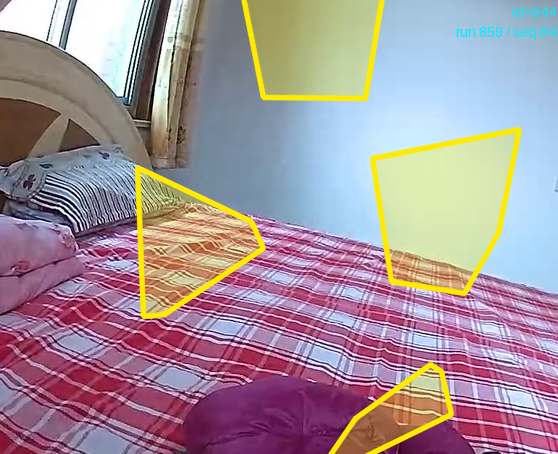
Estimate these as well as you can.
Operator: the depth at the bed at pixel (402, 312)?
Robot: Roughly 0.89 metres
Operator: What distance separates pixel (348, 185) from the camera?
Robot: Roughly 2.42 metres
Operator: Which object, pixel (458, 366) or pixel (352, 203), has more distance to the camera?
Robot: Pixel (352, 203)
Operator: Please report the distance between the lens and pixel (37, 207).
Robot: Roughly 1.06 metres
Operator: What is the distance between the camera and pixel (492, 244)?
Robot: Roughly 2.27 metres
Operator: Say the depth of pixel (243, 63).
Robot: Roughly 2.44 metres
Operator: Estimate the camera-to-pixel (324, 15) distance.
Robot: Roughly 2.29 metres
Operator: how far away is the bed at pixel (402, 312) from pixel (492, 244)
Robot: Roughly 1.65 metres
